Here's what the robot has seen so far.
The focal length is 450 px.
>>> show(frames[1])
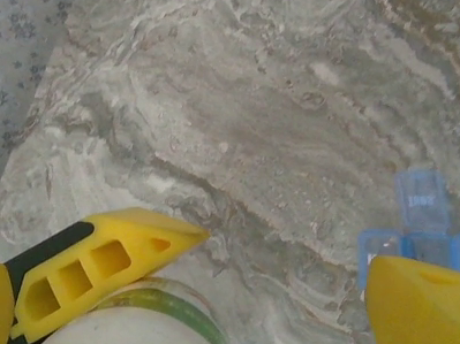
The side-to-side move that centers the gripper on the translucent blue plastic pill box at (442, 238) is 16.3 cm to the right.
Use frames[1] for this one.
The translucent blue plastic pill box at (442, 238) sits 28.3 cm from the camera.
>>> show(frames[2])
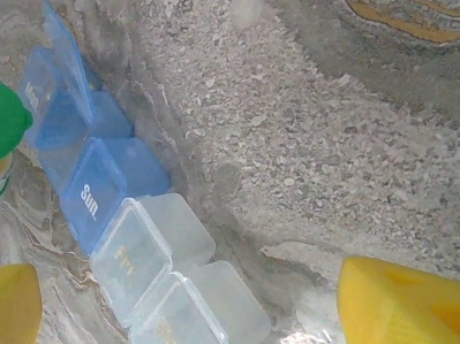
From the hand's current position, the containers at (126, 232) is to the left.
